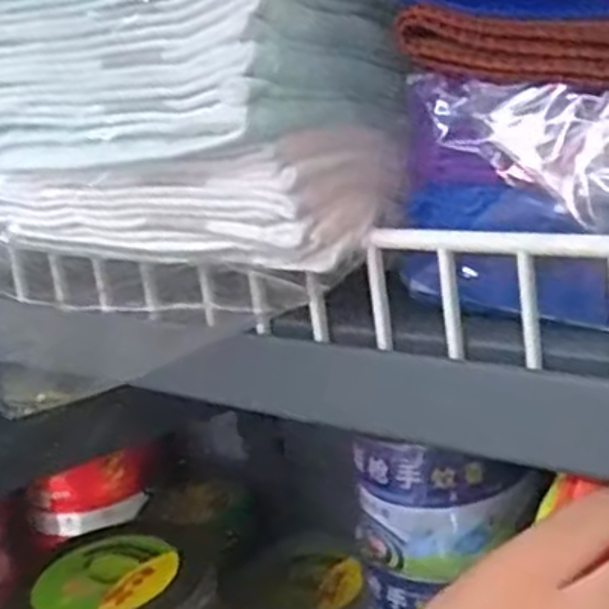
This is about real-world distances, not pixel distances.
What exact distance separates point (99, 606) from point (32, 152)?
14.55 inches

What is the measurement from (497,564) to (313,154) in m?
0.138

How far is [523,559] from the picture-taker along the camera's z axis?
0.915 feet

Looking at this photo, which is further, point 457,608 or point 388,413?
point 388,413

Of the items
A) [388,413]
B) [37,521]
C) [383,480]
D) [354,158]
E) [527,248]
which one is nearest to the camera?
[527,248]

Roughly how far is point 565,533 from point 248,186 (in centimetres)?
14.5

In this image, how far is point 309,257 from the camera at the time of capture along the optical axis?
30.8 centimetres

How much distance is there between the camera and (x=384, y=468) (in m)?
0.657

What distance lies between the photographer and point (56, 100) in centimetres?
34.1

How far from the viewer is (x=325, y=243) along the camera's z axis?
1.005 feet

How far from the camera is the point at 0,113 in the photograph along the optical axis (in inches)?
14.14

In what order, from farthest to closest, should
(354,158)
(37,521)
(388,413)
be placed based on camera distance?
(37,521), (388,413), (354,158)

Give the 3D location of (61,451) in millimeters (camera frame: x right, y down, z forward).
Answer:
(-184, 111, 720)

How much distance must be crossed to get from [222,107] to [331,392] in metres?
0.138

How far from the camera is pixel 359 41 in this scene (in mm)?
314

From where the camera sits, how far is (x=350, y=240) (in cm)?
30.9

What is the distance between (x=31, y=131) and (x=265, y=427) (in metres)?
0.624

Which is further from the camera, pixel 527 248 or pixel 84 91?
pixel 84 91

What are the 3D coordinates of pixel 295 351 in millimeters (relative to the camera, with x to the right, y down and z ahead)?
(-4, 18, 371)

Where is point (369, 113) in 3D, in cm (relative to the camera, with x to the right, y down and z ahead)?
(2.2, -6.6, 31.8)

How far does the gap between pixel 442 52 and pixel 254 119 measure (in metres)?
0.064

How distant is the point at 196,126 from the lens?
0.302 meters

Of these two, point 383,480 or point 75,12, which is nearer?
point 75,12
